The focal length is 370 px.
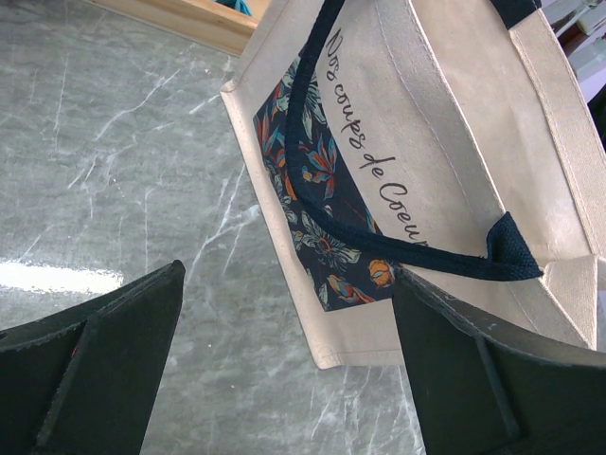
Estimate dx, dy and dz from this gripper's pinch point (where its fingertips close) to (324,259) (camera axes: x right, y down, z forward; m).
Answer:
(0.027, 0.010, 0.203)

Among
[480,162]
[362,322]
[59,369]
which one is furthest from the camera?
[362,322]

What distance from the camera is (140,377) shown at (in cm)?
11.2

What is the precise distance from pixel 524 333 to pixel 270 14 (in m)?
0.341

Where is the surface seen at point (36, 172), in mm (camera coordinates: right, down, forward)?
(-236, -51, 326)

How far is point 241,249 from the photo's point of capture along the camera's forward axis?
0.394m

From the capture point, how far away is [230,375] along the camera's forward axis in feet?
1.154

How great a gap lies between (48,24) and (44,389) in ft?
1.426

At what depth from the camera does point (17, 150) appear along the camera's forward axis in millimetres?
325

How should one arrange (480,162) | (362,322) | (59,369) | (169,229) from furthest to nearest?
(169,229), (362,322), (480,162), (59,369)

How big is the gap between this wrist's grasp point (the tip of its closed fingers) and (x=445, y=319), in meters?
0.070

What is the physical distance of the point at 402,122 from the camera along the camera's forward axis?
21.6cm

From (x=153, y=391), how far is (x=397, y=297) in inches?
3.63

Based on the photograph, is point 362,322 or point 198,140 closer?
point 362,322

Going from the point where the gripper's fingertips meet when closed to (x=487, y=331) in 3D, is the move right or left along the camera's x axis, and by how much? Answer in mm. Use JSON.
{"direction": "right", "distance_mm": 48}

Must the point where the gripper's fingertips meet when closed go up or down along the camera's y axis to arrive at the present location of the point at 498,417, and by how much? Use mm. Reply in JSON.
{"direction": "down", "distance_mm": 17}

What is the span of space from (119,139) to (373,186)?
0.871 feet

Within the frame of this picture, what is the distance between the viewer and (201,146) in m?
0.408

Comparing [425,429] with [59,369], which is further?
[425,429]

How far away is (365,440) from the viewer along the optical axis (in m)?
0.397

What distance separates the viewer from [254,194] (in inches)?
16.57

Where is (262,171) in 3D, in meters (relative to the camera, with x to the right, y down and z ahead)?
(-0.044, -0.066, 0.419)

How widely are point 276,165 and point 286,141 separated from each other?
74mm

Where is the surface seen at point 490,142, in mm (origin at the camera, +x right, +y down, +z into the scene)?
(179, -83, 349)

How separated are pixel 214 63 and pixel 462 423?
46.5 cm

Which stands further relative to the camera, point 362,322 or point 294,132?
point 362,322

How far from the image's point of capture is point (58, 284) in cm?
30.9
